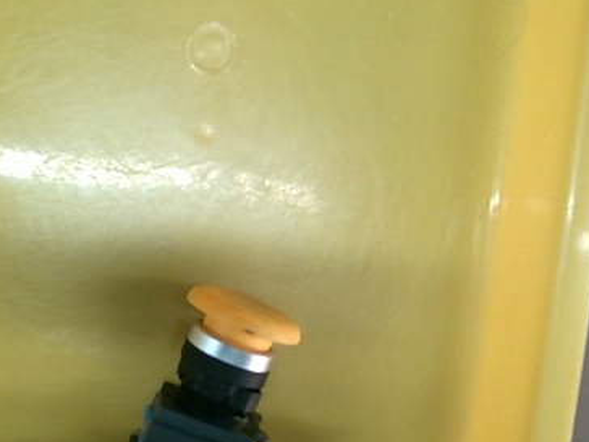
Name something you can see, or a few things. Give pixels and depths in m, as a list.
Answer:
- yellow tray (54, 86): 0.209 m
- yellow-orange button (204, 410): 0.192 m

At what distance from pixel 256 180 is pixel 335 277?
0.045 m

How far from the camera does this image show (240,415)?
195 millimetres

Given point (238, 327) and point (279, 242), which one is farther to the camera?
point (279, 242)

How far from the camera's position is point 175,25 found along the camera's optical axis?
0.711 feet

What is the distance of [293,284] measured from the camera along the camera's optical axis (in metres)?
0.224

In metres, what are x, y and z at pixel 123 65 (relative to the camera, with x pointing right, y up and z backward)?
(-0.058, 0.052, -0.213)

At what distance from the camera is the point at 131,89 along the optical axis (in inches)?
8.41

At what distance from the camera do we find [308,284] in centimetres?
22.5

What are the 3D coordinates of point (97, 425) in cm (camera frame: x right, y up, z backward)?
(-6.9, -7.1, -20.9)

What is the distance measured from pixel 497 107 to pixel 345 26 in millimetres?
63

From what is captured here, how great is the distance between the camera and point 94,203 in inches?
8.29

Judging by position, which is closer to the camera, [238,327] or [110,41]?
[238,327]

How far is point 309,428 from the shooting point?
224 mm

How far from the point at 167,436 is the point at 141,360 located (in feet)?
0.111

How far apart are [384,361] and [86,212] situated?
0.119 metres

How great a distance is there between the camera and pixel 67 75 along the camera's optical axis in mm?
210

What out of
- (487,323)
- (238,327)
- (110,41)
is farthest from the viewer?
(487,323)
